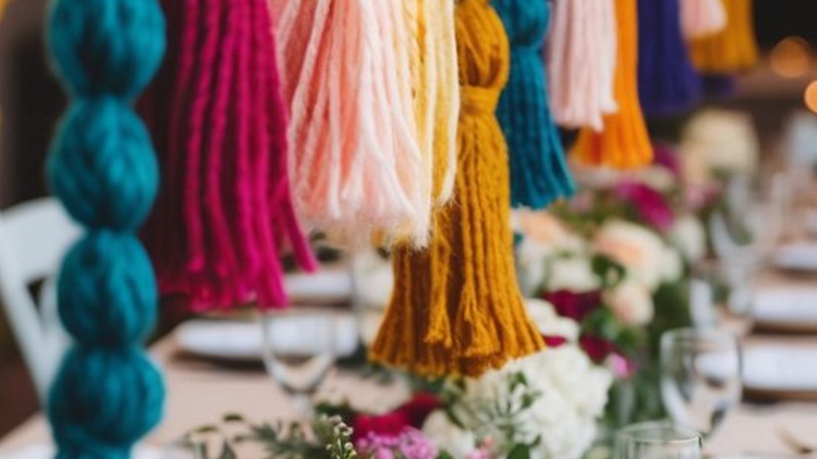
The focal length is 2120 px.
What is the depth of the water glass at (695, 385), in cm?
194.1
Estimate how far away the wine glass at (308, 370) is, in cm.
202.9
